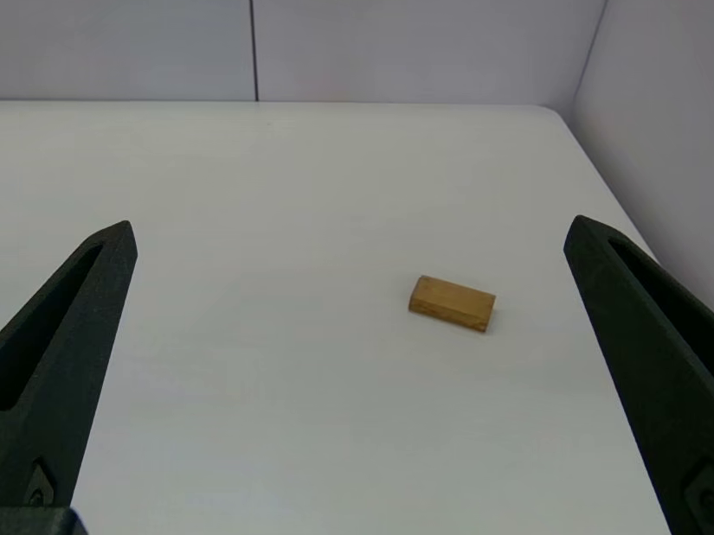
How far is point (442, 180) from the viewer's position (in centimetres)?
58.3

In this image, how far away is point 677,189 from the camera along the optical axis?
51.1 cm

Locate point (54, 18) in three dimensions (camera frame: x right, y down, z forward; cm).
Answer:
(-35.5, -29.2, 61.2)

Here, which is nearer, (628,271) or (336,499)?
(628,271)

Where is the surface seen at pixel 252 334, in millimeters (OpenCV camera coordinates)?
(-78, 50, 408)

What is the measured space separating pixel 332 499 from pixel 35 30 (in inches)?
24.91

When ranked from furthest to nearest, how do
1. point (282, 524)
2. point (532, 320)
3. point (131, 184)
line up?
point (131, 184) → point (532, 320) → point (282, 524)

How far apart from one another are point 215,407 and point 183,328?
7.8 cm

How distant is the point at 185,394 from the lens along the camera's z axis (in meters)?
0.363

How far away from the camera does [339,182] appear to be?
1.877 feet

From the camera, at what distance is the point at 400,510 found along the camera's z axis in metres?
0.314

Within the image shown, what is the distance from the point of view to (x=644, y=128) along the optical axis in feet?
1.855

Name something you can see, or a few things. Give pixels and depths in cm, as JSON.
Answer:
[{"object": "rectangular block", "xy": [452, 302], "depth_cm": 42.5}]

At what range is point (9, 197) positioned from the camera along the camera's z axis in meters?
0.527

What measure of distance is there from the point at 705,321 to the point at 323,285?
36.4 cm

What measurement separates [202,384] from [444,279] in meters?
0.209

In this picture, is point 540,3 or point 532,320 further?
point 540,3

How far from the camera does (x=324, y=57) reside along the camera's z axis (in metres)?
0.665
